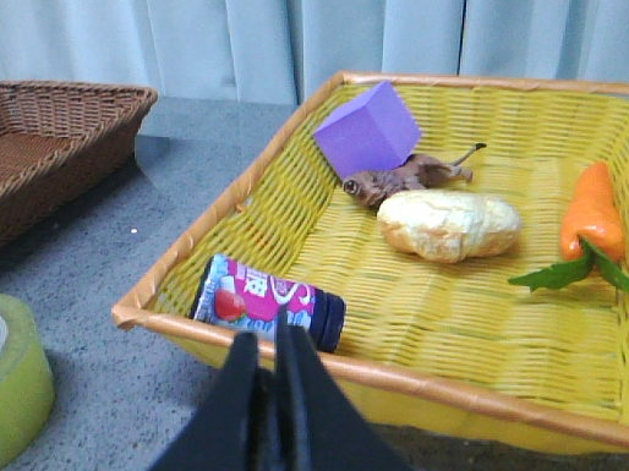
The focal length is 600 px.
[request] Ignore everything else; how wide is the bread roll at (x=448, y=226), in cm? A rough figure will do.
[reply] 5 centimetres
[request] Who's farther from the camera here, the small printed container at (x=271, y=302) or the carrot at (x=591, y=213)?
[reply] the carrot
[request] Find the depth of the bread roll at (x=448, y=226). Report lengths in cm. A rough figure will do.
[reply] 40 centimetres
